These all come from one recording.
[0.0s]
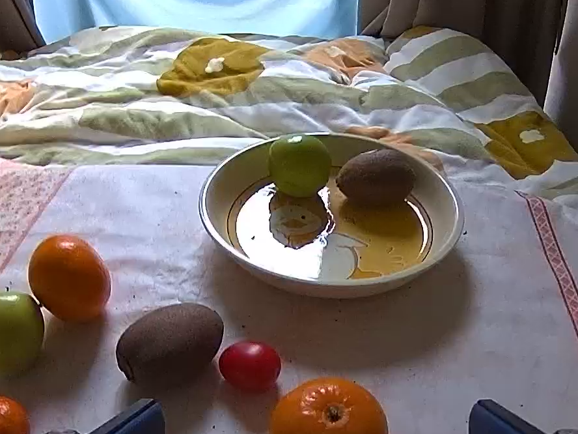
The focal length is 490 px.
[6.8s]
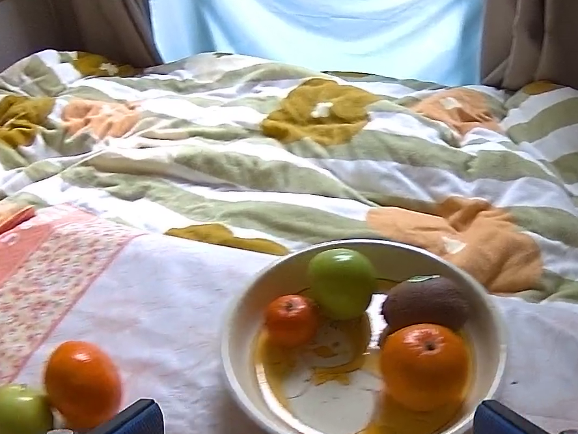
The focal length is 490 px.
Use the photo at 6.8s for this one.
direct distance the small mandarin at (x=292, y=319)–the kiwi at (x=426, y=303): 0.10 m
